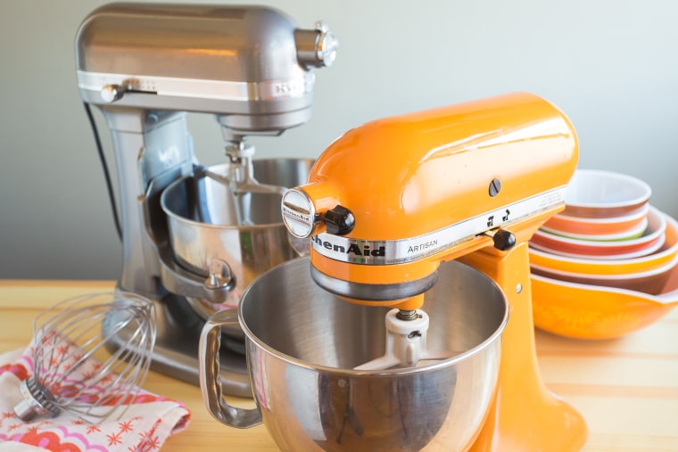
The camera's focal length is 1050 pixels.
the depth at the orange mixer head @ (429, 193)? 91.4 centimeters
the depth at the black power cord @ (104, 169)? 144.0 centimeters
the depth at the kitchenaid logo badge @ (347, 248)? 91.4 centimeters
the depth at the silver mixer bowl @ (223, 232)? 117.2 centimeters
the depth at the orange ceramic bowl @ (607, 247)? 128.2 centimeters
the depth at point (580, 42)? 166.3 centimeters
